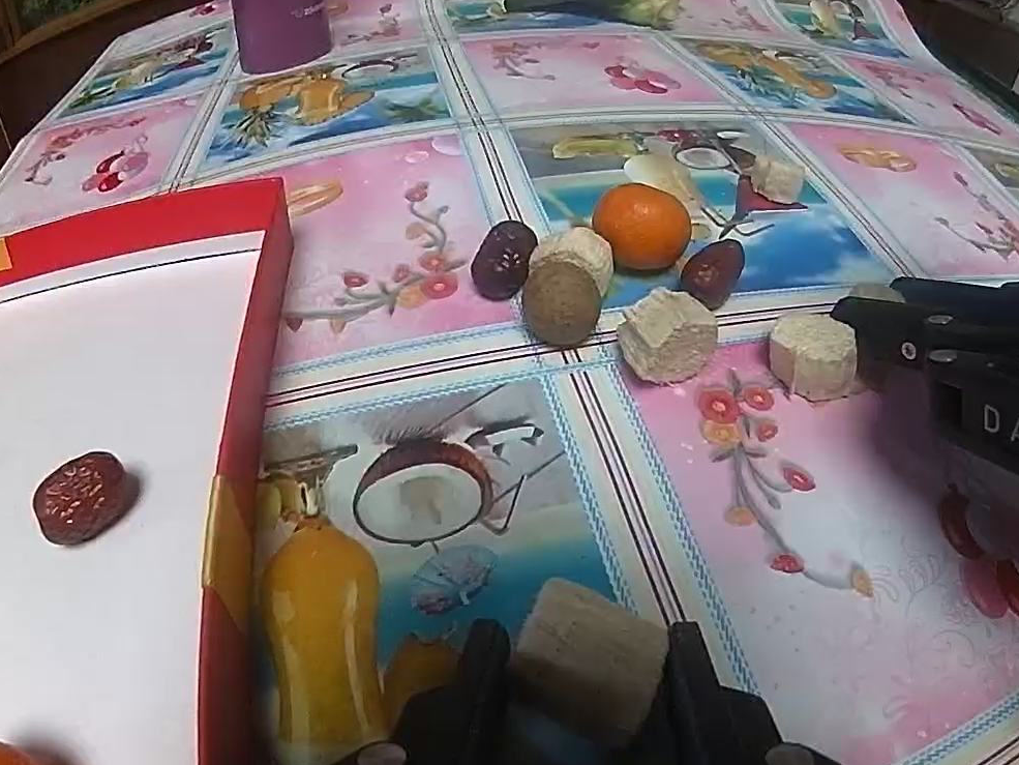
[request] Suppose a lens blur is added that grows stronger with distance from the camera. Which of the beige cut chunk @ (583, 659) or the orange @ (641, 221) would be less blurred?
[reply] The beige cut chunk.
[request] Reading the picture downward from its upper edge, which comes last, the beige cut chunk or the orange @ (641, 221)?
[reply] The beige cut chunk.
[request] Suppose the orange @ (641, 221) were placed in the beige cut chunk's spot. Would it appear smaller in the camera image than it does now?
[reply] No.
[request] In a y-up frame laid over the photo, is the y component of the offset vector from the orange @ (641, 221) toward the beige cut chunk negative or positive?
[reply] Negative.
